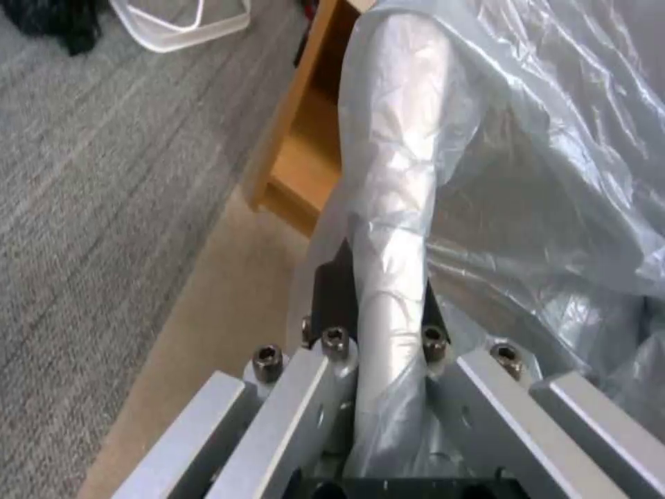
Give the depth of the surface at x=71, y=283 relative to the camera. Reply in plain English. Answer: About 36.4 cm.
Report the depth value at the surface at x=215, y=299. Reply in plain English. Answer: That's 43.3 cm.
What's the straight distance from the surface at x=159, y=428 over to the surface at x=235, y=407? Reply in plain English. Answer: Close to 33.4 cm.
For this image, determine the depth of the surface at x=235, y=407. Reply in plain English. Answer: 8.1 cm from the camera.
